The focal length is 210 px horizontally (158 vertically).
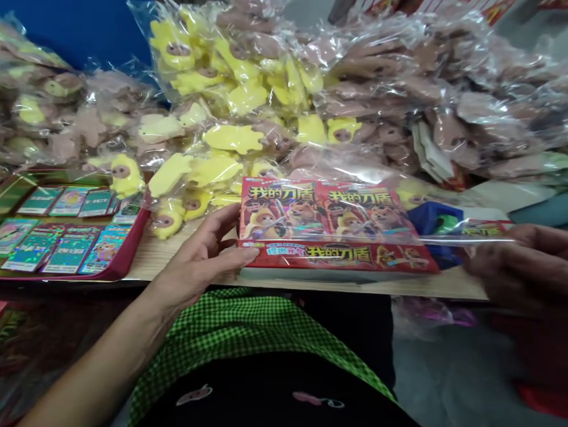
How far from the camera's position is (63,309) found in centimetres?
31.2

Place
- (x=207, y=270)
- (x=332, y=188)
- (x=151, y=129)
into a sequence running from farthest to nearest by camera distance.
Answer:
(x=151, y=129) → (x=332, y=188) → (x=207, y=270)

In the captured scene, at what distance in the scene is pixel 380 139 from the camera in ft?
1.784

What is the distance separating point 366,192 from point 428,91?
1.039ft

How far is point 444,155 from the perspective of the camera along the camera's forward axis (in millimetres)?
512

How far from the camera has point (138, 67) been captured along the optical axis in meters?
0.381

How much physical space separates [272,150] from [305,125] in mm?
101

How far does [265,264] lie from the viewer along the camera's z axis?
0.212 m

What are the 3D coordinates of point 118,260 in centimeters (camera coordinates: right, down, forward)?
(-24.2, 9.3, 26.8)

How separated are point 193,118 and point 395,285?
510mm

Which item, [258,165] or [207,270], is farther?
[258,165]

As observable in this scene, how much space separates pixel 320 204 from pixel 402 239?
10.1 centimetres

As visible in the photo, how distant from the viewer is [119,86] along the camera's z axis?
0.346 meters

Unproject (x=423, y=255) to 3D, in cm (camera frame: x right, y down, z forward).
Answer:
(14.4, 5.9, 26.7)

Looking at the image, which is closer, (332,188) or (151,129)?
(332,188)

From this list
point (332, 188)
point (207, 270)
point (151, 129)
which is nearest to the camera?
point (207, 270)

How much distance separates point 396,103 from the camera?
1.606ft

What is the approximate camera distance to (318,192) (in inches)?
11.48

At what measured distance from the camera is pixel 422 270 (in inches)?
10.04

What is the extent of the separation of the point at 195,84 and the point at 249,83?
0.097m

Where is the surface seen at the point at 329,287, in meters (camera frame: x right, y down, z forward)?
(0.070, 0.158, 0.370)

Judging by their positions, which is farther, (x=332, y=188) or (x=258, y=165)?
(x=258, y=165)

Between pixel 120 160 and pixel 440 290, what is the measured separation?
621 mm
